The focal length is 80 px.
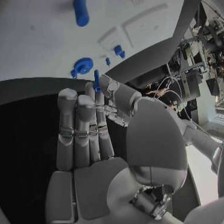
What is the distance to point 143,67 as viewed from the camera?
1.545 ft

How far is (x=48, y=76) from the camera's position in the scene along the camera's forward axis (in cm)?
18.6

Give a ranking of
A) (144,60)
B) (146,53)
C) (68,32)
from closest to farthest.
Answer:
(68,32) → (146,53) → (144,60)

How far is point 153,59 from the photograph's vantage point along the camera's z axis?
1.262 feet

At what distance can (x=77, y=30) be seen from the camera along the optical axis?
0.370ft

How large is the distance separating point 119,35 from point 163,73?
1.312m

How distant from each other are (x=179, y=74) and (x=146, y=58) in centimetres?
103.8

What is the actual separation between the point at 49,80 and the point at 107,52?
20.3 cm

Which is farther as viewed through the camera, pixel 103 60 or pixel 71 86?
pixel 71 86

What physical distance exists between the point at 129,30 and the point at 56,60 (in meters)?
0.190

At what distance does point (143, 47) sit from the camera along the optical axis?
0.243 meters

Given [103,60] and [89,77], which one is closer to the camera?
[103,60]

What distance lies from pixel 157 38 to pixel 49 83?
0.399 metres

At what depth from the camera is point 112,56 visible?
0.247 meters

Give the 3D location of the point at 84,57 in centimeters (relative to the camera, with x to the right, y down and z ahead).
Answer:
(-7.9, -12.4, 19.8)

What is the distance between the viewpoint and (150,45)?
24.2cm

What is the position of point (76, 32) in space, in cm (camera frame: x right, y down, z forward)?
(-7.0, -12.4, 11.7)

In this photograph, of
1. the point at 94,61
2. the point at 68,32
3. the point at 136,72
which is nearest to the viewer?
the point at 68,32

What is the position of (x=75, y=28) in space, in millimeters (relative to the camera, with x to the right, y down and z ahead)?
(-69, -124, 107)

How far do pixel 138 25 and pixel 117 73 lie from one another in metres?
0.314

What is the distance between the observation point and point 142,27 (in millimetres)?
145

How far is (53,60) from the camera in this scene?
14.7 cm

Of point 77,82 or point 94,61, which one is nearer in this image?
point 94,61
